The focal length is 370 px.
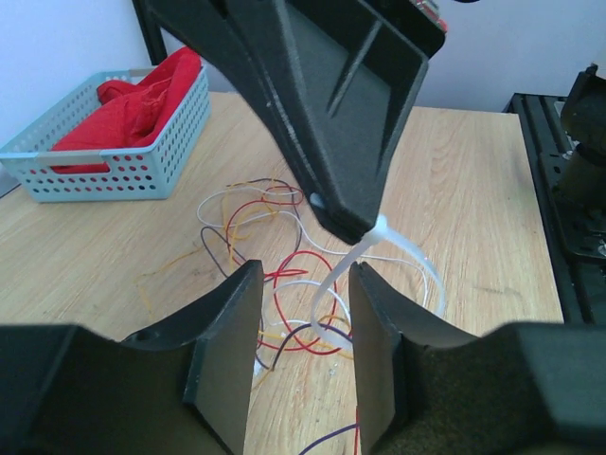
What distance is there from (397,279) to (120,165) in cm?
35.5

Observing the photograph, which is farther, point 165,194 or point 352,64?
point 165,194

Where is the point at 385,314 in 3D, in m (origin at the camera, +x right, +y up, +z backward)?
(0.020, -0.021, -0.089)

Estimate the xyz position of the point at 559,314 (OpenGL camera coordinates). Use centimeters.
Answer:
(23.0, -7.7, -33.1)

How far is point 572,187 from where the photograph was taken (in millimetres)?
414

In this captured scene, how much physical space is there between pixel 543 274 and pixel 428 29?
1.060 feet

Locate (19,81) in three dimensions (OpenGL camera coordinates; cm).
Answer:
(-44.1, 22.8, -56.9)

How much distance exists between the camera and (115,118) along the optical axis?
22.09 inches

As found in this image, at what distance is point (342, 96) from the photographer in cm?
11.9

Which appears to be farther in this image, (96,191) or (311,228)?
(96,191)

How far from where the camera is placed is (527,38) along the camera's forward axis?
2.003 ft

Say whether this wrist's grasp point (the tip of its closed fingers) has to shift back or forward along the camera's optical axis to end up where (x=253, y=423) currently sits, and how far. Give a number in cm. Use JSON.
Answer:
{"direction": "forward", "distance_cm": 12.7}

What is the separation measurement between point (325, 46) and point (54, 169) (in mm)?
464

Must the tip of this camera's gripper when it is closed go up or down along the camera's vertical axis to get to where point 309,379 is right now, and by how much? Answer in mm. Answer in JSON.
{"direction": "down", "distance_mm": 105}

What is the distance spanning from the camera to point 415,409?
0.063 metres

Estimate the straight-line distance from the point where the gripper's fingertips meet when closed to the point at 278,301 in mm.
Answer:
217

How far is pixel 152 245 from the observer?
1.417ft

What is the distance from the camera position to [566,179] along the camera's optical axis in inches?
16.55

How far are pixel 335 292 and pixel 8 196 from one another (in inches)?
19.52

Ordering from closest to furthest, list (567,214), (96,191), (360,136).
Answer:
1. (360,136)
2. (567,214)
3. (96,191)

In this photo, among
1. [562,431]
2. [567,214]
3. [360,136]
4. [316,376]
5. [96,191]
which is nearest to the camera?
[562,431]

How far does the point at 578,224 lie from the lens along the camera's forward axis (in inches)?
15.63

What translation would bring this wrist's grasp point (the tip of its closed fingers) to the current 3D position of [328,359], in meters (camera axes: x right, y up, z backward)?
(0.027, -0.093, -0.162)

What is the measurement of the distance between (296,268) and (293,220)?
0.079 meters

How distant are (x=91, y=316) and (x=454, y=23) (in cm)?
68.5

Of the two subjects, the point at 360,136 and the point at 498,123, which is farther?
the point at 498,123

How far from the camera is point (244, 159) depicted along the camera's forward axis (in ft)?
1.838
